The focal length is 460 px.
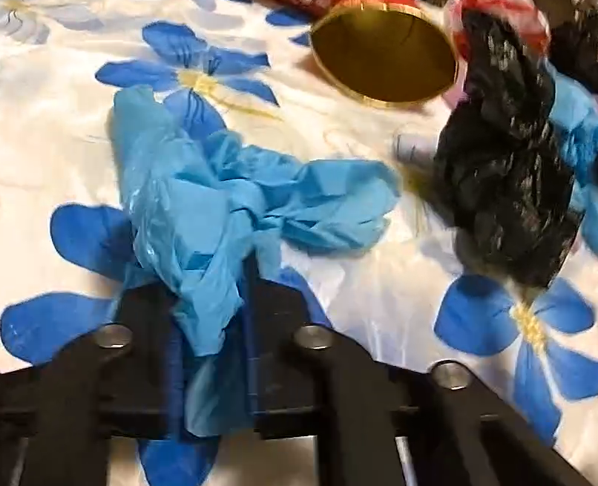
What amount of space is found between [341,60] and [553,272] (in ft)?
0.526

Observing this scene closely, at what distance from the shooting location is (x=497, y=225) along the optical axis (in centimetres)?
17.1

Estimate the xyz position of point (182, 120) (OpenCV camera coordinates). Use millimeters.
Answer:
(-49, -51, 181)

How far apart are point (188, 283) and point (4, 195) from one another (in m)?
0.082

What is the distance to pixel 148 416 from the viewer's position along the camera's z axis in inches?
2.70

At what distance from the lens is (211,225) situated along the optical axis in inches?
4.04

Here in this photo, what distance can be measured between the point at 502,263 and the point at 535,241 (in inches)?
1.05

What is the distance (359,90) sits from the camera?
0.801ft

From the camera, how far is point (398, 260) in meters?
0.170

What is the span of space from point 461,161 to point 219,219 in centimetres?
12.4

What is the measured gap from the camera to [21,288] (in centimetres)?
11.1

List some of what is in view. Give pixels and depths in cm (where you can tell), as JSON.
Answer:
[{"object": "gold lid", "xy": [389, 54], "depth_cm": 23.4}, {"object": "crumpled light-blue plastic bag", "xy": [241, 188]}]

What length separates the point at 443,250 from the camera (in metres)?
0.184

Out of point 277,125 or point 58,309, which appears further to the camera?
point 277,125

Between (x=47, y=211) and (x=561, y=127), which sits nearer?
(x=47, y=211)

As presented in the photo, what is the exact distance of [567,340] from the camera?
174mm

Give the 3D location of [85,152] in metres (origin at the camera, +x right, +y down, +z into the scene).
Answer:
(-0.078, -0.031, 0.150)
